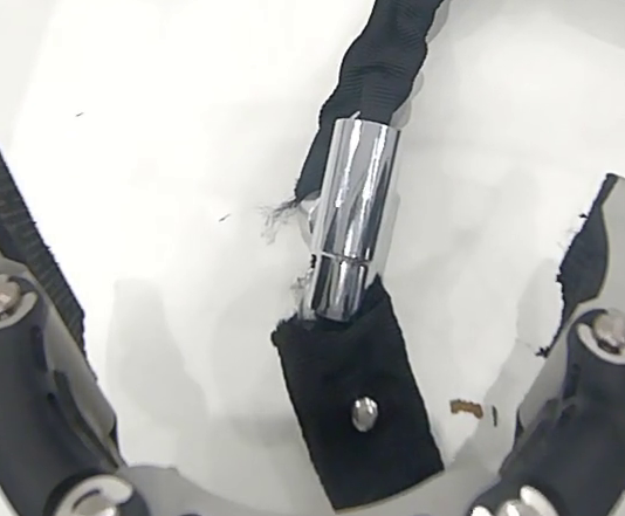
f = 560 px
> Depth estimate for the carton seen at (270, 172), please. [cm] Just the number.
not in this picture
